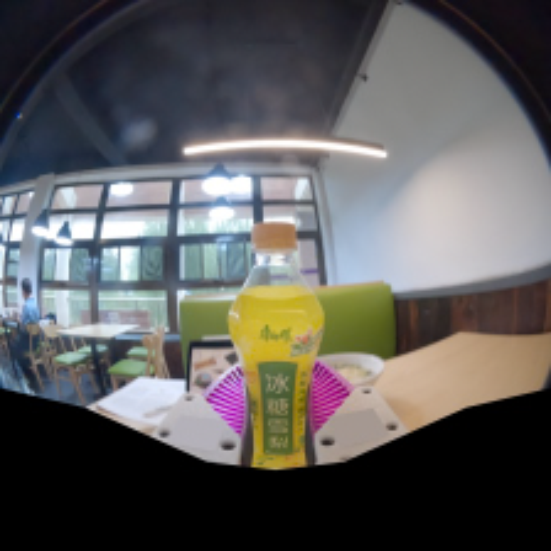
(1) Tell me the distance from the viewpoint to the spot at (x=193, y=279). Round it.
Solution: Approximately 2.9 meters.
(2) Depth to the spot at (x=259, y=119), please. Round it.
Solution: Approximately 2.2 meters.
(3) Camera-to-green bench seat at (x=370, y=316) range? Round it.
Solution: Approximately 1.3 meters.
